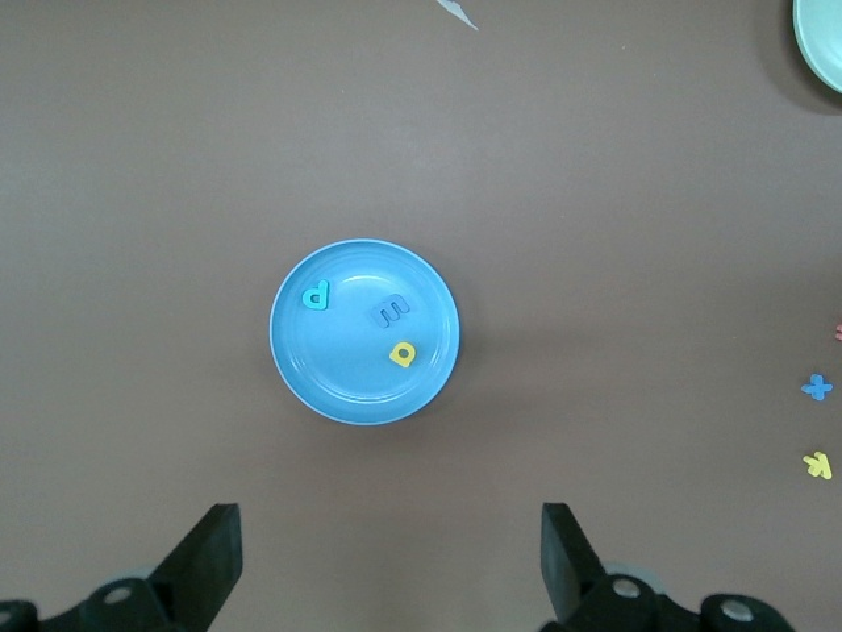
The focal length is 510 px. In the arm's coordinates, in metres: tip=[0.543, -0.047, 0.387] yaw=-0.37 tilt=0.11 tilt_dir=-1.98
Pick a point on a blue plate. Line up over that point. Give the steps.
Blue plate: at (363, 332)
Where the gripper would land: (416, 309)
Offset right in the image: about -0.057 m
Offset up in the image: about -0.023 m
Image right, in the arm's axes = (cos(yaw), sin(yaw)) = (cos(-0.37), sin(-0.37)) = (0.932, -0.362)
Image up, in the arm's axes = (-sin(yaw), cos(yaw)) = (0.362, 0.932)
Move = offset right * image right + offset up * image up = -0.057 * (0.932, -0.362) + (-0.023) * (0.362, 0.932) = (-0.061, -0.001) m
Goal = tip + move = (0.543, -0.047) + (-0.061, -0.001) = (0.482, -0.048) m
Distance to move = sqrt((-0.061)^2 + (-0.001)^2) = 0.061 m
Lined up to begin with (within 0.02 m)? 0.061 >= 0.02, so no
